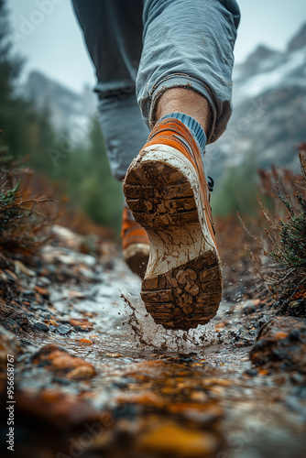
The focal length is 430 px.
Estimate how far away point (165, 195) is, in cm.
53.9
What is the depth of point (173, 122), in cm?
57.9
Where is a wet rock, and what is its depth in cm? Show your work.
Pixel: (53, 408)
Endpoints: (16, 402), (98, 415)
Size in the image = sqrt((98 - 16)**2 + (415 - 402)**2) = 83 px
Actual size ~ 6.8 cm
Distance from the camera = focal length * actual size / size in the image = 430 * 6.8 / 83 = 35.2 cm
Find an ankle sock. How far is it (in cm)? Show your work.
Pixel: (191, 127)
Endpoints: (169, 113), (205, 141)
Size in the image = sqrt((205 - 169)**2 + (141 - 113)**2) = 46 px
Actual size ~ 6.5 cm
Distance from the camera = focal length * actual size / size in the image = 430 * 6.5 / 46 = 60.8 cm
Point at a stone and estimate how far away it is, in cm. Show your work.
Pixel: (63, 363)
Endpoints: (34, 354), (94, 375)
Size in the image = sqrt((94 - 34)**2 + (375 - 354)**2) = 64 px
Actual size ~ 6.7 cm
Distance from the camera = focal length * actual size / size in the image = 430 * 6.7 / 64 = 45.0 cm
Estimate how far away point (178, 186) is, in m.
0.531
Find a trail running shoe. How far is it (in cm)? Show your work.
Pixel: (175, 228)
Endpoints: (162, 122), (188, 329)
Size in the image = sqrt((188 - 162)**2 + (329 - 122)**2) = 209 px
Actual size ~ 27.3 cm
Distance from the camera = focal length * actual size / size in the image = 430 * 27.3 / 209 = 56.2 cm
